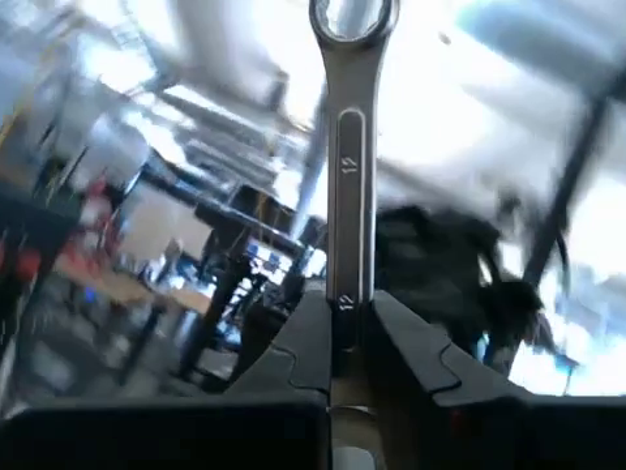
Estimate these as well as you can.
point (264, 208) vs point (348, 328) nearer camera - Point (348, 328)
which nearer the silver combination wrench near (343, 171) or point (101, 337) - The silver combination wrench near (343, 171)
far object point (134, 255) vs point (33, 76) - Point (33, 76)
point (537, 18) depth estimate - 7.0 ft
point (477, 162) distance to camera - 11.3 ft
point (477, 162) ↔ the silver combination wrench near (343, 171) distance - 12.0 ft
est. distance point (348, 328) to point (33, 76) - 17.5 ft
